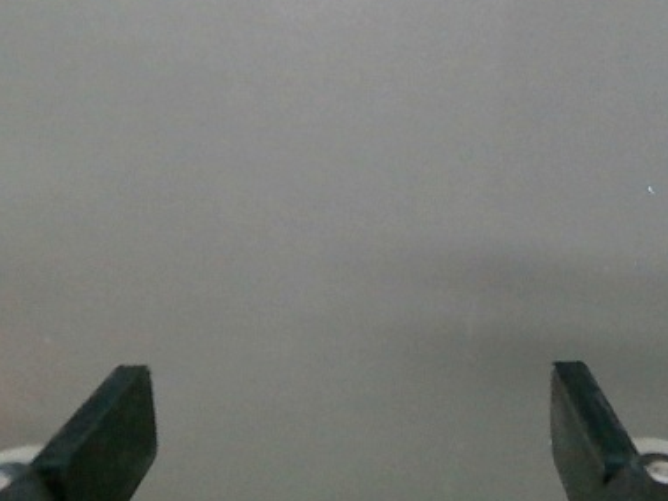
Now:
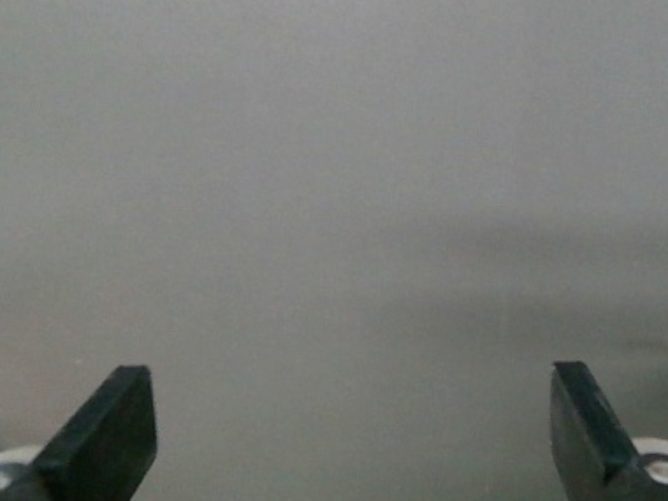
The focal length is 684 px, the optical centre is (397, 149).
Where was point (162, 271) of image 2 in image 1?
[135, 254]
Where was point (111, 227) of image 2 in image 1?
[87, 207]
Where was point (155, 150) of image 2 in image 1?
[135, 133]
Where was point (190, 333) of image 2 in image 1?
[160, 317]
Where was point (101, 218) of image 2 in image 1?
[77, 198]
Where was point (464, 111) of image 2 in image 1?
[442, 110]
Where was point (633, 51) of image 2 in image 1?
[611, 60]
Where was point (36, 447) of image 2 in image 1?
out of view
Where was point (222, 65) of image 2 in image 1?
[206, 53]
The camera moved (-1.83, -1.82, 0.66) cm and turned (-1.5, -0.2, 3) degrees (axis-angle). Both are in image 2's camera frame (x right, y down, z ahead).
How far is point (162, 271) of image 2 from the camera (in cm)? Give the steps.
In image 1: (135, 254)
Lens distortion: small
Corrected for the turn = (135, 254) rotated by (1.5, 0.2, -3) degrees = (144, 249)
Shift in y = 249 − 271 = -22 px
Pixels from centre = 249 − 149 = 100 px
Depth = (focal length × move down − pixels from centre × move ahead) ÷ shift = (684 × (-1.82) − 100 × 0.66) ÷ (-22) = (-1244.88 − 66) ÷ (-22) = -1310.88 ÷ (-22) = 59.6 cm
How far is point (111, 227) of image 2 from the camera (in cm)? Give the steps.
In image 1: (87, 207)
Lens distortion: small
Corrected for the turn = (87, 207) rotated by (1.5, 0.2, -3) degrees = (94, 205)
Shift in y = 205 − 227 = -22 px
Pixels from centre = 205 − 149 = 56 px
Depth = (focal length × move down − pixels from centre × move ahead) ÷ shift = (684 × (-1.82) − 56 × 0.66) ÷ (-22) = (-1244.88 − 36.96) ÷ (-22) = -1281.84 ÷ (-22) = 58.3 cm
